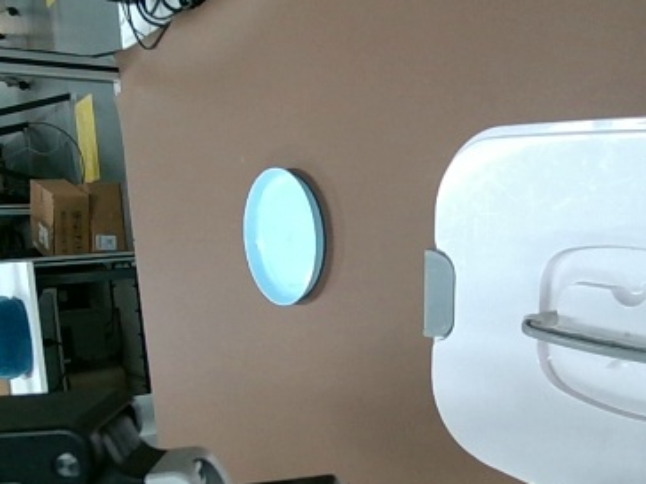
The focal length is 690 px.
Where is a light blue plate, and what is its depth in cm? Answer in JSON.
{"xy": [283, 227], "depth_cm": 94.7}
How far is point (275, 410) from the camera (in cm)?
103.6
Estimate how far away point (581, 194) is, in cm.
41.0
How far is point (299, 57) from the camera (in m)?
0.882
